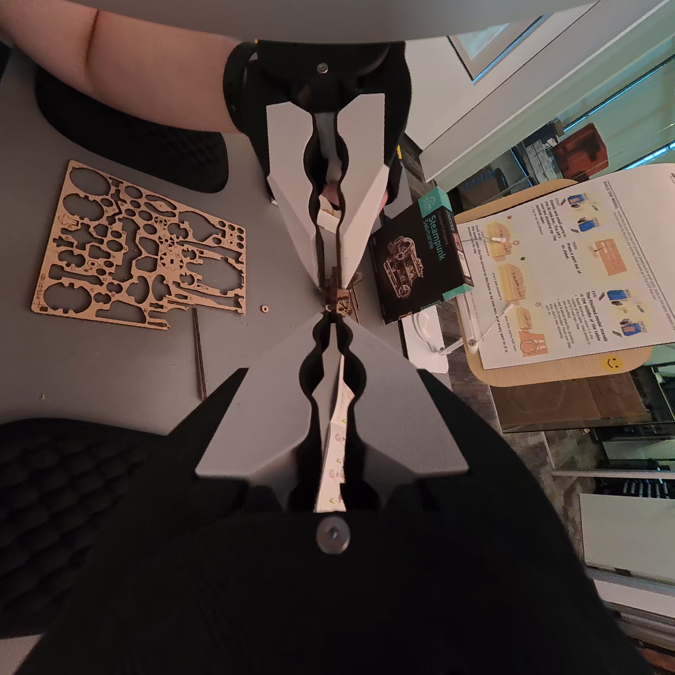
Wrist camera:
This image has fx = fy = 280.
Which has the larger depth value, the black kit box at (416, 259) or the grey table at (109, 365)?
black kit box
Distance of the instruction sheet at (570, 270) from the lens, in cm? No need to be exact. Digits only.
45
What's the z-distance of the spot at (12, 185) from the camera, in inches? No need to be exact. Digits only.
10
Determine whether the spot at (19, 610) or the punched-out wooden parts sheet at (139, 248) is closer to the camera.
spot at (19, 610)
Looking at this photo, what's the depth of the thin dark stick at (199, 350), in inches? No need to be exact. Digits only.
12
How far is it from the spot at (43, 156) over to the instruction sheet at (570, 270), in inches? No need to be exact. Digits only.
27
